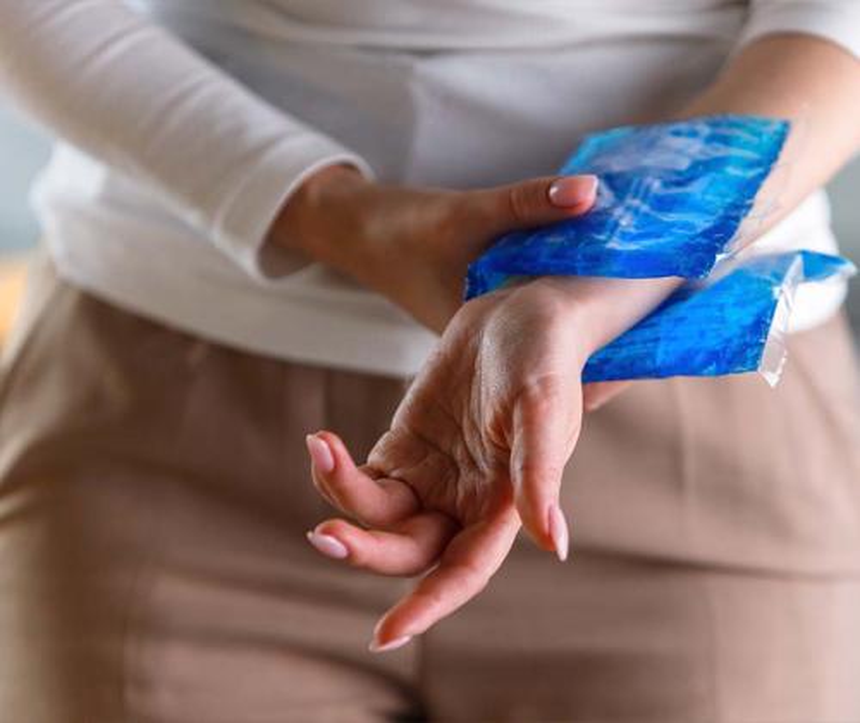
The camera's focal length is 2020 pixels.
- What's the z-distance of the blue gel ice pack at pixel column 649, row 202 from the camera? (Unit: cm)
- 82.1 centimetres
